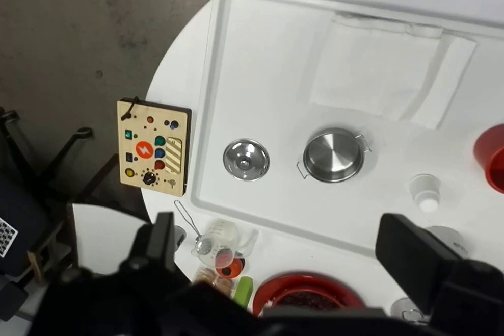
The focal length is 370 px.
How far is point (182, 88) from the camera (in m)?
0.73
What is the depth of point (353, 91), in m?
0.61
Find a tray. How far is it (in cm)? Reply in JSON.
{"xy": [267, 30], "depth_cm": 62.6}
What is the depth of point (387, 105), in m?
0.60
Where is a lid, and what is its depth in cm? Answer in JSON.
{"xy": [245, 153], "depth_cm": 74.5}
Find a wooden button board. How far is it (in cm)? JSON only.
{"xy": [152, 125], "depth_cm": 75.5}
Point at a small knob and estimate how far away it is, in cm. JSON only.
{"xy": [150, 177], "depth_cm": 82.3}
